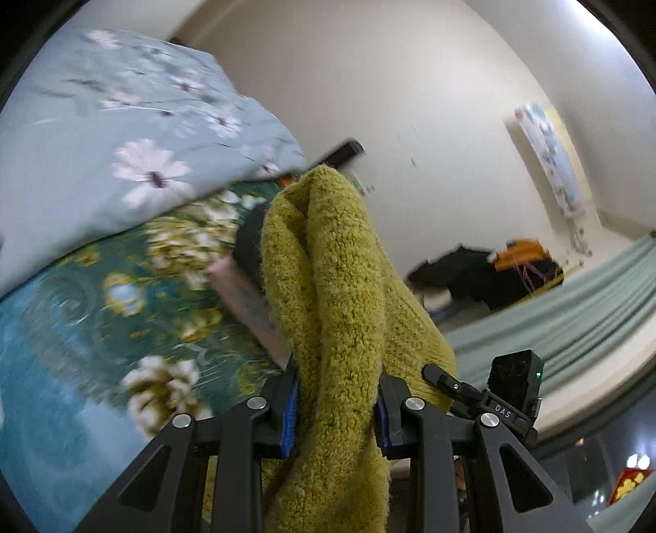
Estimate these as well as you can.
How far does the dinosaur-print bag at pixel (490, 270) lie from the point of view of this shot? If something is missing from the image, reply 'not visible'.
not visible

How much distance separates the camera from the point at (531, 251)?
127.2 centimetres.

